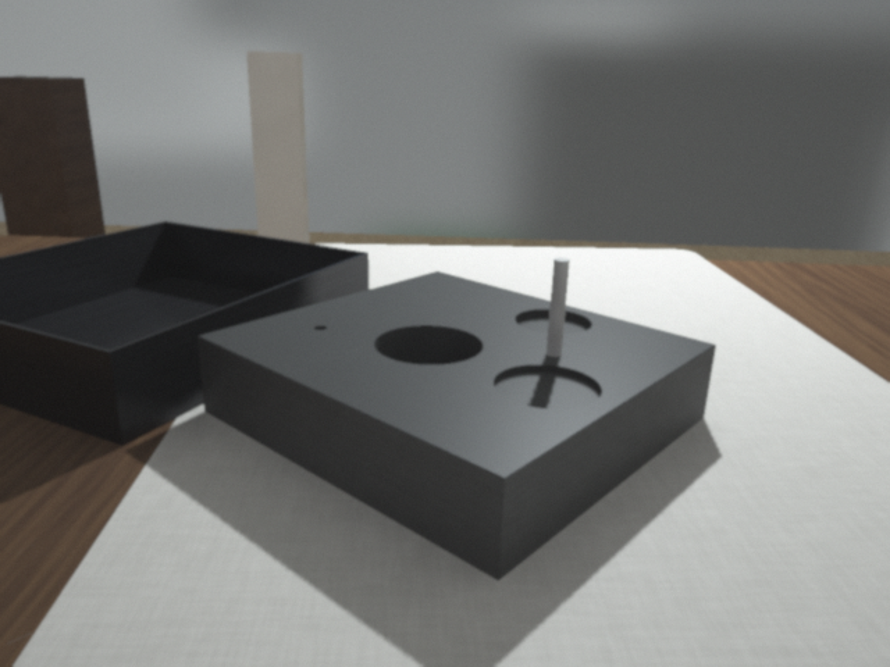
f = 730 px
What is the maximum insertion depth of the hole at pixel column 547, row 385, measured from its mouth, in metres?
0.003 metres

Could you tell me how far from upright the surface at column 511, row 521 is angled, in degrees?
0 degrees

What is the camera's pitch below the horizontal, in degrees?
20 degrees

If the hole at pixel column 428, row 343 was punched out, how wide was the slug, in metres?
0.045 metres

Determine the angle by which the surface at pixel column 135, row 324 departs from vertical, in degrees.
90 degrees

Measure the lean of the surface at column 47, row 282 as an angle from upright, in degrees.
0 degrees

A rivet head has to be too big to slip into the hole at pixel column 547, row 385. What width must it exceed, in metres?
0.039 metres

